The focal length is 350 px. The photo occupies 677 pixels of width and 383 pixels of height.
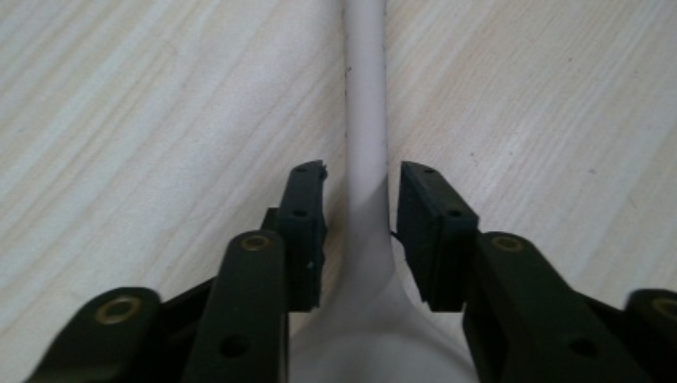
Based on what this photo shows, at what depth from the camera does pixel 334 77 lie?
12.6 centimetres

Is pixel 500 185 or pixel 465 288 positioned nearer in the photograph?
pixel 465 288

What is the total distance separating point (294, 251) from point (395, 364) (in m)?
0.051

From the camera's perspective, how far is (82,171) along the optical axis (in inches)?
4.63

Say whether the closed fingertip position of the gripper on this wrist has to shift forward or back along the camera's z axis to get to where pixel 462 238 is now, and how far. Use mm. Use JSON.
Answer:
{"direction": "back", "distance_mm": 35}

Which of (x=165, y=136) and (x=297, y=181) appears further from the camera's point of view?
(x=165, y=136)

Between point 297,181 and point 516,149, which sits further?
point 516,149

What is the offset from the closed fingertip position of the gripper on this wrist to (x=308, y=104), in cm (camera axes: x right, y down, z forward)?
(-2.1, -3.3, 1.3)

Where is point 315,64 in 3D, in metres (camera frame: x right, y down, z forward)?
(-0.009, -0.046, 0.126)

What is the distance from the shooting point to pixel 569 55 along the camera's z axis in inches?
5.20

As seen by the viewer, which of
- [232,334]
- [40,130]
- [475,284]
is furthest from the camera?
[40,130]

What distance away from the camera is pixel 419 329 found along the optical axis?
101mm

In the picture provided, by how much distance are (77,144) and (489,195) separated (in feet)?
0.477

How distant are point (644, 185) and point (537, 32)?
0.070 metres

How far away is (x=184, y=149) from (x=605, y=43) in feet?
0.538

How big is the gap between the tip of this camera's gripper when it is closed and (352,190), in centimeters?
1.1

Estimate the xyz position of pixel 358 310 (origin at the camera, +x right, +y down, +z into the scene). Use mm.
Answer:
(6, 35, 101)

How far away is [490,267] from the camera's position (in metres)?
0.066

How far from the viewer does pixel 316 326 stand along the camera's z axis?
101 millimetres

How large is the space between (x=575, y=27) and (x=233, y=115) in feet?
0.442

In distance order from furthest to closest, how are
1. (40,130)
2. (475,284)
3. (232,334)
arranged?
(40,130)
(475,284)
(232,334)

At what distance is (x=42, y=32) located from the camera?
0.123 metres

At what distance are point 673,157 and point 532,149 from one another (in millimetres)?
55

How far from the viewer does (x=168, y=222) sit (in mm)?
117

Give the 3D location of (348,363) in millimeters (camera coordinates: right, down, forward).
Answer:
(3, 49, 99)

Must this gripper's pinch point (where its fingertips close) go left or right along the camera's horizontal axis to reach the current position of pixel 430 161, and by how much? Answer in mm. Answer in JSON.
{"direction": "right", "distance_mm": 23}

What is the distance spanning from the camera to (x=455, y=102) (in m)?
0.127
